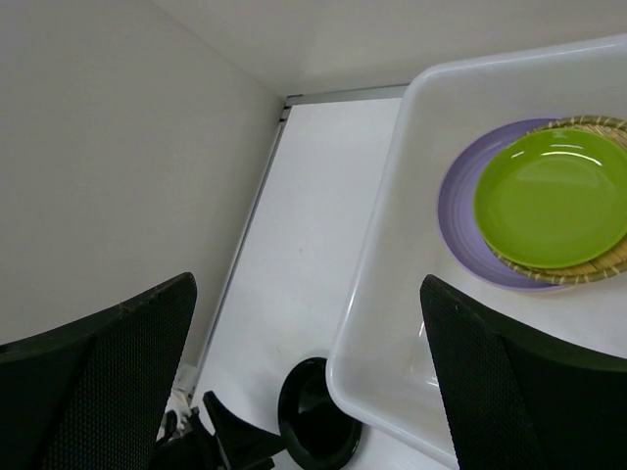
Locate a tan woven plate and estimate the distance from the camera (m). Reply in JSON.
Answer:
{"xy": [594, 262], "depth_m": 0.359}

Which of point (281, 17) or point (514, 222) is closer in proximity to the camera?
point (514, 222)

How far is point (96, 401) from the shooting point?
0.08m

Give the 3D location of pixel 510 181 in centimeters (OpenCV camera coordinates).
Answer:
(21.0, -5.6, 42.5)

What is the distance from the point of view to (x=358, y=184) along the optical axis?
24.53 inches

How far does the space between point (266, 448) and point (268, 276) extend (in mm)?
296

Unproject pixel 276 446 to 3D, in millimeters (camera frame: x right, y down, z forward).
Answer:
(-56, 266, 474)

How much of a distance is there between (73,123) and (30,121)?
5.4cm

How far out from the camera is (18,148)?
0.54 meters

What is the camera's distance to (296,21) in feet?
1.83

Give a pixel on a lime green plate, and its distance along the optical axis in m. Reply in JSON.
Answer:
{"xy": [548, 196], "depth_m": 0.398}

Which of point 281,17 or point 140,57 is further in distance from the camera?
point 140,57

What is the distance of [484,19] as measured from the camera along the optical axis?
1.442 ft

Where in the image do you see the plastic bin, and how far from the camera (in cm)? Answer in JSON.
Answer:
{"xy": [385, 235], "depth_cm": 42.9}

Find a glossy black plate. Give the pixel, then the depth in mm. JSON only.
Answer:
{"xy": [319, 423], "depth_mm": 537}

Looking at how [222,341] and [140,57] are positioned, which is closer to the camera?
[140,57]

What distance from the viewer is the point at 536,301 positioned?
1.363 feet

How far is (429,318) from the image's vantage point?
13.5 centimetres

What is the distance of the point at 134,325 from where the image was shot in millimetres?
101

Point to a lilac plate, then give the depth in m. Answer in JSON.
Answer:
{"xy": [458, 217], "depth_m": 0.460}

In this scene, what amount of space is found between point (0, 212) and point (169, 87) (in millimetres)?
325

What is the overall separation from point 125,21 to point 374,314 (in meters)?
0.59
